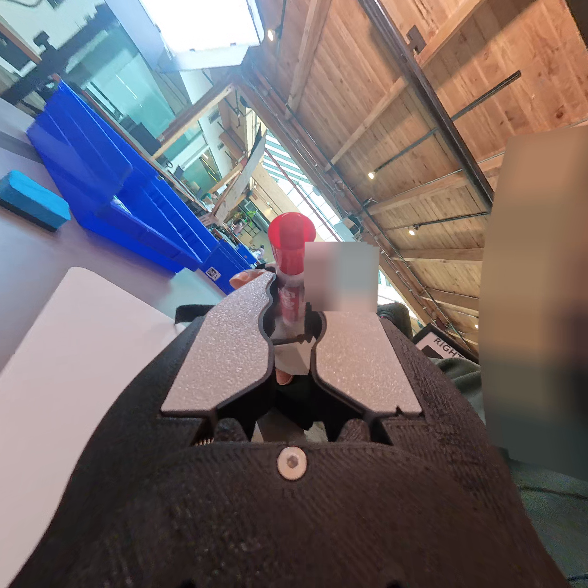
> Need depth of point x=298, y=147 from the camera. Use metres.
4.89 m
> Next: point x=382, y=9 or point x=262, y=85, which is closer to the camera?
point x=382, y=9
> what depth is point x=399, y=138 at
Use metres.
3.39 m
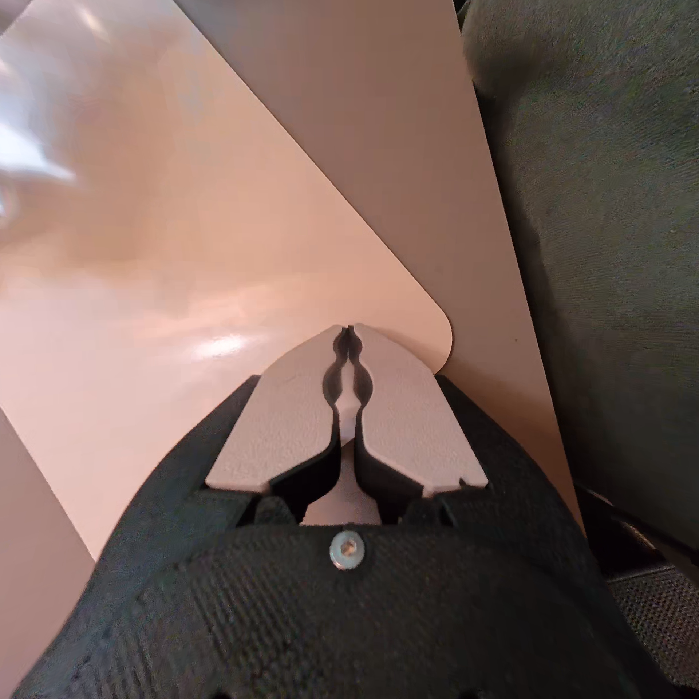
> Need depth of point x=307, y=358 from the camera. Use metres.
0.10 m
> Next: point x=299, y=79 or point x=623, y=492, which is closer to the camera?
point x=623, y=492
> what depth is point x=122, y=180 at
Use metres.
0.17 m
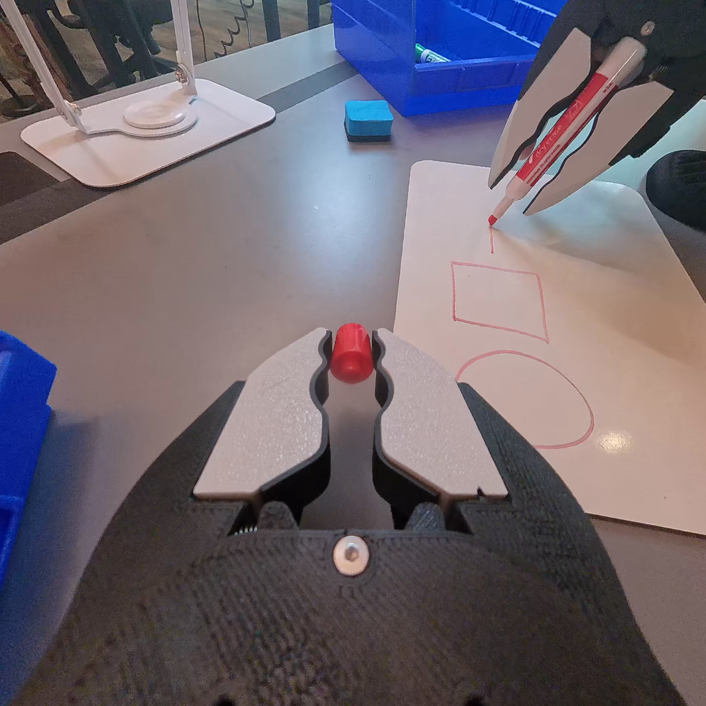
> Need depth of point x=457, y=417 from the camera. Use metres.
0.08 m
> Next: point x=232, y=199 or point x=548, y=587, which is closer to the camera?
point x=548, y=587
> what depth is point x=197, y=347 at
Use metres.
0.19 m
